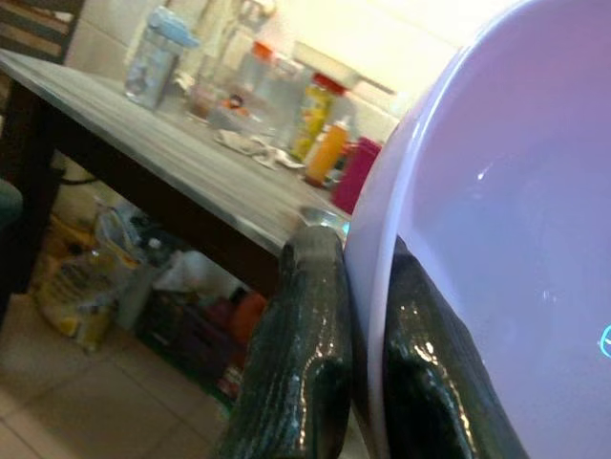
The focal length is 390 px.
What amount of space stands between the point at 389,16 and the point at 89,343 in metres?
1.205

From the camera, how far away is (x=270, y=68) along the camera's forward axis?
1106 mm

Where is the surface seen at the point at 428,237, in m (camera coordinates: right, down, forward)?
(0.037, 0.004, 0.115)

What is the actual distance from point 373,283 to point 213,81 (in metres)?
0.931

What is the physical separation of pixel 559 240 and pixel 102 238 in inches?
41.85

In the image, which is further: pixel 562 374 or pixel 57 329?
pixel 57 329

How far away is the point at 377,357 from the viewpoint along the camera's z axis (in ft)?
0.199

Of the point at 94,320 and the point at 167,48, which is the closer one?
the point at 167,48

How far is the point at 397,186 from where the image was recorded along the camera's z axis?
0.066 m

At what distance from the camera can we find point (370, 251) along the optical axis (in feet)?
0.224

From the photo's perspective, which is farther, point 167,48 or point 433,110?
point 167,48

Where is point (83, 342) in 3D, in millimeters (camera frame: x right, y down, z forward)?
(-599, 322, 1046)

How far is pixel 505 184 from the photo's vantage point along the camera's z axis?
4.79 inches

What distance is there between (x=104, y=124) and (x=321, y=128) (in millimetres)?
616

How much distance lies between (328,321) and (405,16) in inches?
45.51

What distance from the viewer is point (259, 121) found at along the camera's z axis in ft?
3.627

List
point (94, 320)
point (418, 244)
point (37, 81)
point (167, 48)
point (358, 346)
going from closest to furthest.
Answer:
point (358, 346)
point (418, 244)
point (37, 81)
point (167, 48)
point (94, 320)

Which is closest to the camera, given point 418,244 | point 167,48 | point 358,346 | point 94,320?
point 358,346

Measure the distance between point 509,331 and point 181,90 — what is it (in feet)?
3.089

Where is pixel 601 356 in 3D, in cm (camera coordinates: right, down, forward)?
(10.4, 4.6, 13.4)

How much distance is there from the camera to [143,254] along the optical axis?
1026mm

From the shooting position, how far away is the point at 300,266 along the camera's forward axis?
0.071 meters

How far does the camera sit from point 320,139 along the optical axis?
1.053 m
